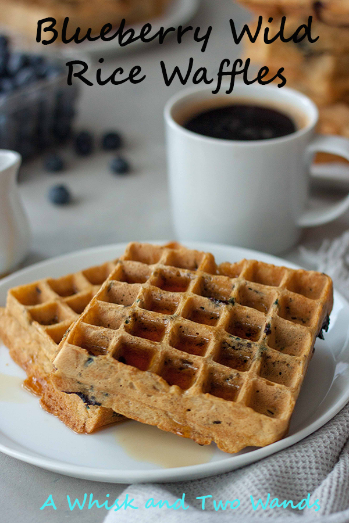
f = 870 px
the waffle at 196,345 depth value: 420 mm
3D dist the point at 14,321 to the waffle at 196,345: 104 mm
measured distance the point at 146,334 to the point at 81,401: 45 mm
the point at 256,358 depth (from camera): 400 mm
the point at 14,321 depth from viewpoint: 460 mm
